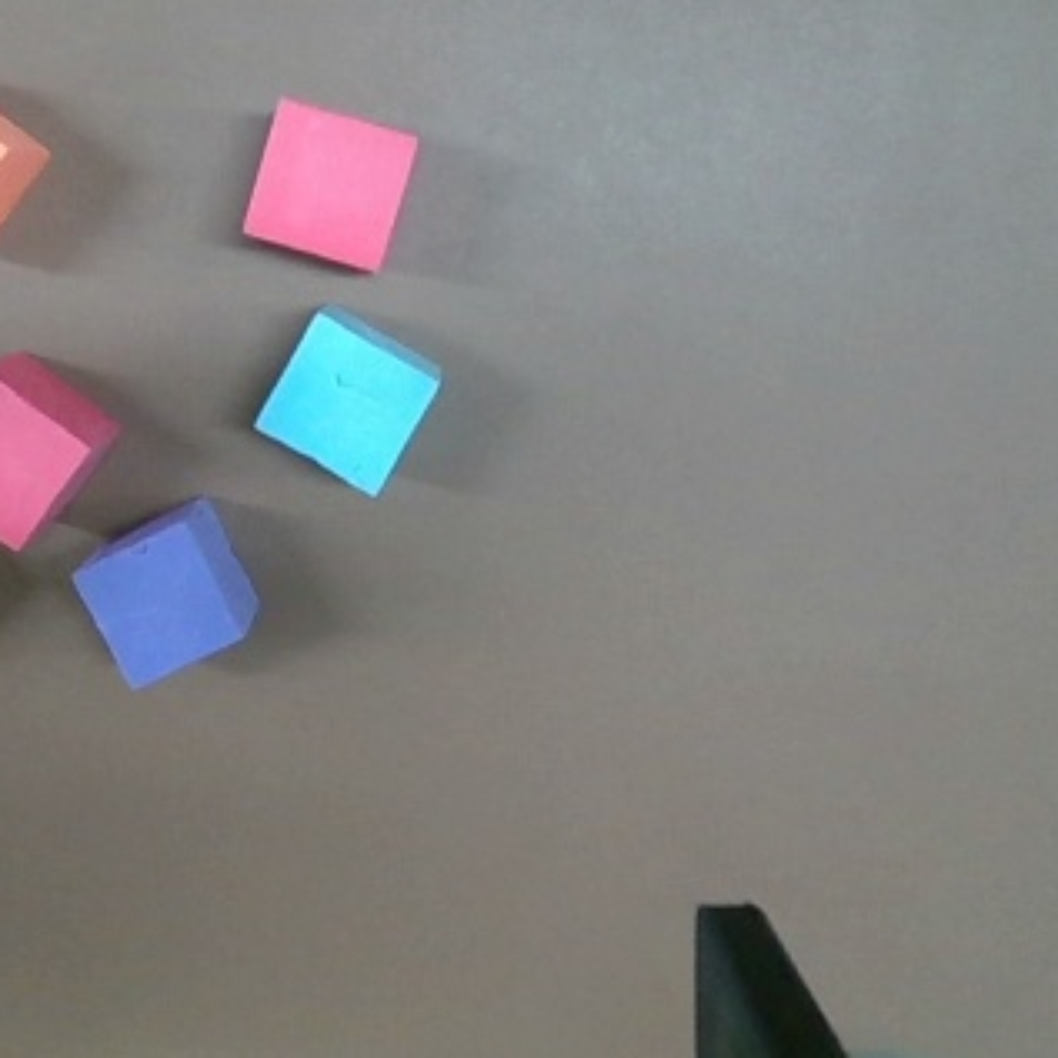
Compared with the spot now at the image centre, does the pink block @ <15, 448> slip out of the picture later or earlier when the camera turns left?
Later
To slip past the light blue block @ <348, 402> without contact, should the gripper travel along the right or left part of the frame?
Right
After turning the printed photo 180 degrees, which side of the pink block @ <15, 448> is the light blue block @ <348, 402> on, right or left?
Left
